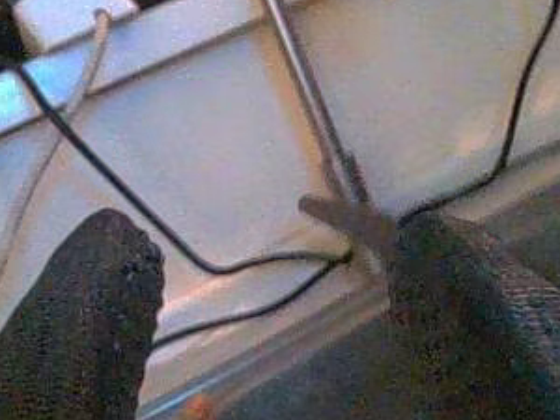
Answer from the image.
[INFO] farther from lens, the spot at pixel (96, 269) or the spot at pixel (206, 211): The spot at pixel (206, 211).
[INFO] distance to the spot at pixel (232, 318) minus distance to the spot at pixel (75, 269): 473 mm.
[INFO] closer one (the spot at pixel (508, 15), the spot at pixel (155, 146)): The spot at pixel (155, 146).
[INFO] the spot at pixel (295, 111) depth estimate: 579 mm.
